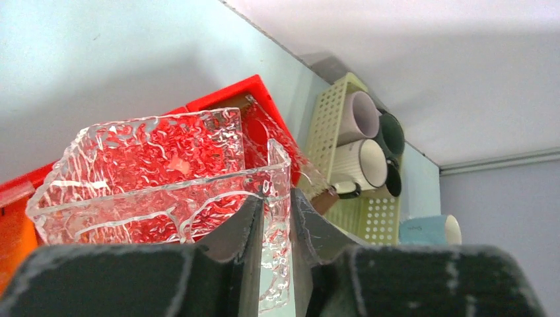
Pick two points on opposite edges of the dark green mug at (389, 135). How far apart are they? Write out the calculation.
Actual size ≈ 8.5 cm
Edges: (379, 121), (402, 153)
Size in the image = √((402 - 379)² + (153 - 121)²) = 39 px
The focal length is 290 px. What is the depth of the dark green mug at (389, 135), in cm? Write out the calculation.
Distance from the camera = focal length · actual size / size in the image = 290 · 8.5 / 39 = 63.2 cm
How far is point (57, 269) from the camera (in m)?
0.03
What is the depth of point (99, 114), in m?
0.32
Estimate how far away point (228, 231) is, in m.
0.09
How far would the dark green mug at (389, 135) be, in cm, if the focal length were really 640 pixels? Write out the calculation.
Distance from the camera = focal length · actual size / size in the image = 640 · 8.5 / 39 = 139.5 cm
